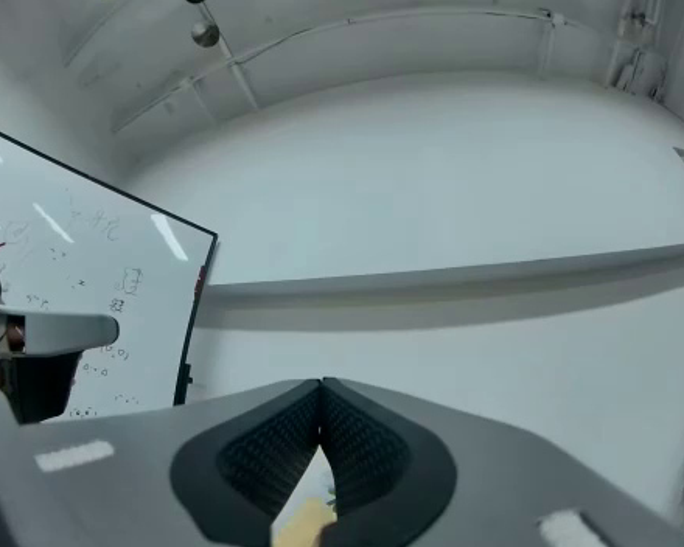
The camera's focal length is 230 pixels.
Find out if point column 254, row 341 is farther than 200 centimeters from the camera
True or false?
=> False.
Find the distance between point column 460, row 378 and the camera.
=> Roughly 70.4 centimeters.
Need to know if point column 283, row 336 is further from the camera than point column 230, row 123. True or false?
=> False.
